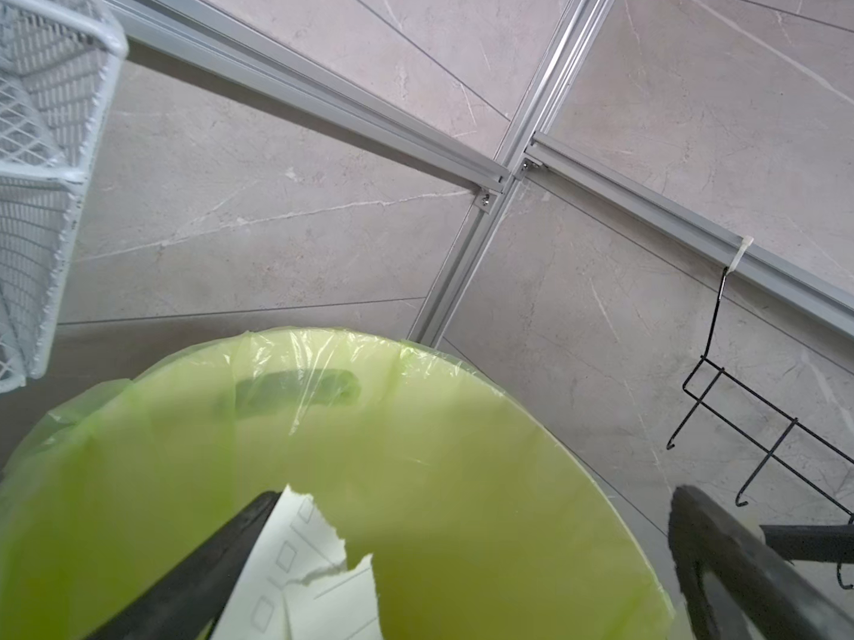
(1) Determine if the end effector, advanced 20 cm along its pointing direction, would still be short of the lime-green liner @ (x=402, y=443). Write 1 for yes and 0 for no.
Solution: 0
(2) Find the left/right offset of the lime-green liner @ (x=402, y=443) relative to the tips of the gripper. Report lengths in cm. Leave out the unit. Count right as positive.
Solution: -5.4
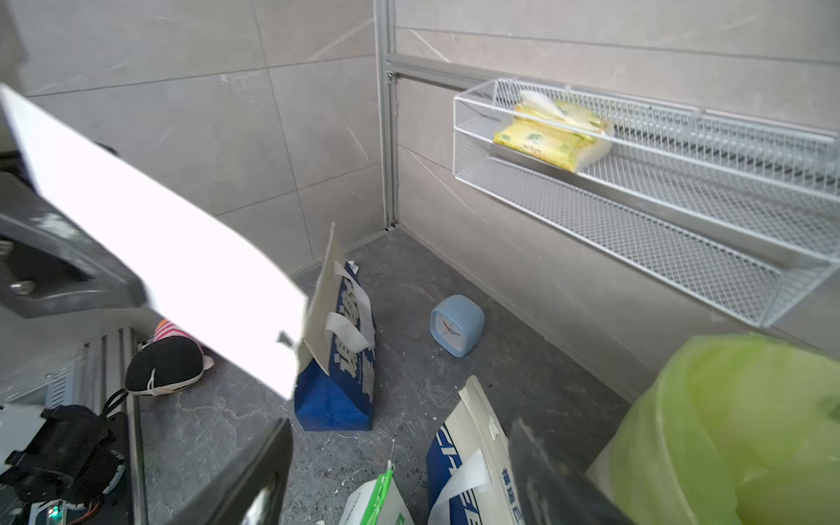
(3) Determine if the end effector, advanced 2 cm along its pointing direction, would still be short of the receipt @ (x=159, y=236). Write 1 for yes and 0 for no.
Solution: 1
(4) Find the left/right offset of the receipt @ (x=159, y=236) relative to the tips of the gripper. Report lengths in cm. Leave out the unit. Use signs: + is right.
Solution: -8.9
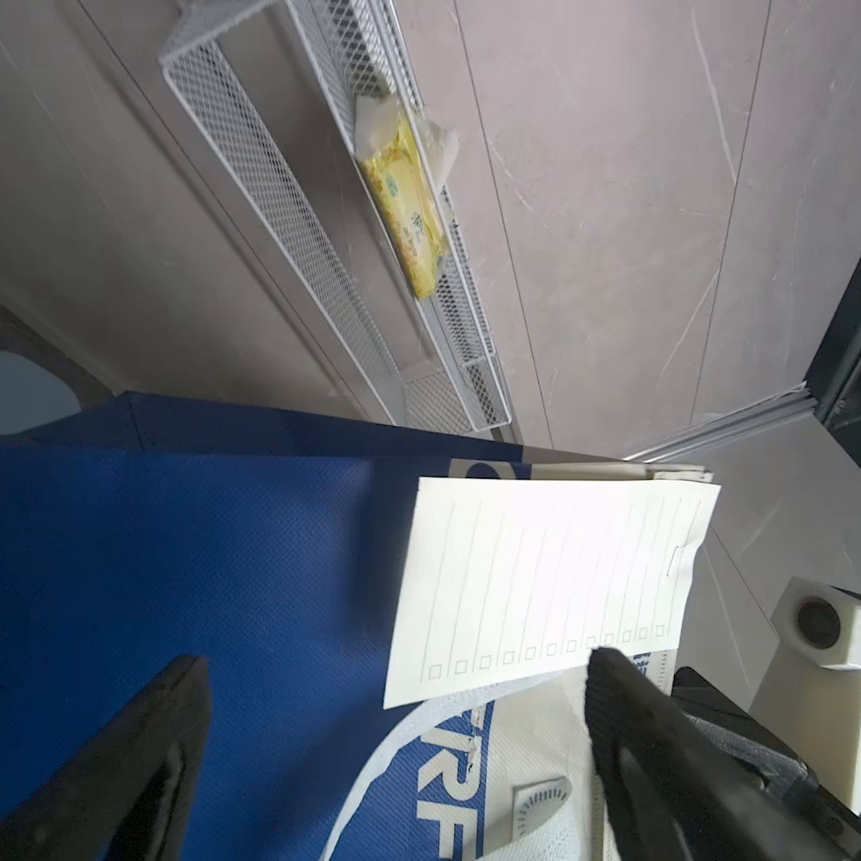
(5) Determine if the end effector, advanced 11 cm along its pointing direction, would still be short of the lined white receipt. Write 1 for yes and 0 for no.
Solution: 0
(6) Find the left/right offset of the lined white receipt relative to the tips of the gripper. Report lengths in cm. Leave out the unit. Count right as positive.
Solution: 5.2
